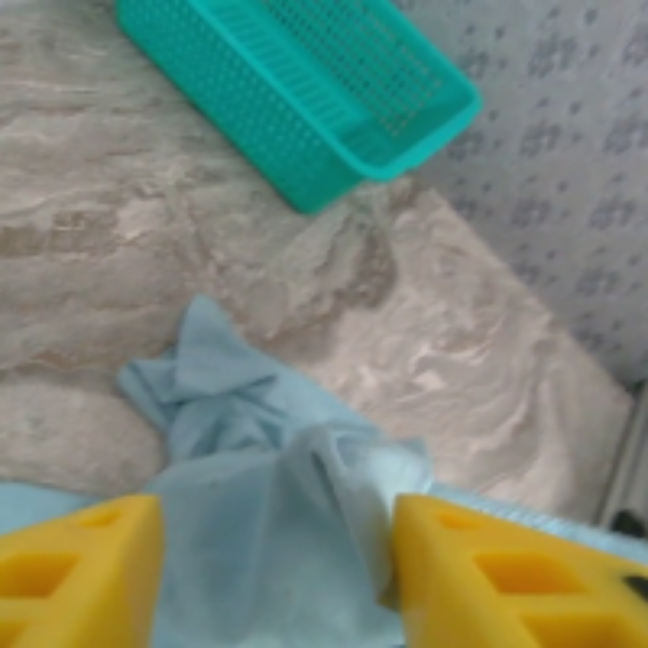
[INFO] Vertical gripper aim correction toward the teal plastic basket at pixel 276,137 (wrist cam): up
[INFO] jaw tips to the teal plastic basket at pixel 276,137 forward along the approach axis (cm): 41.6
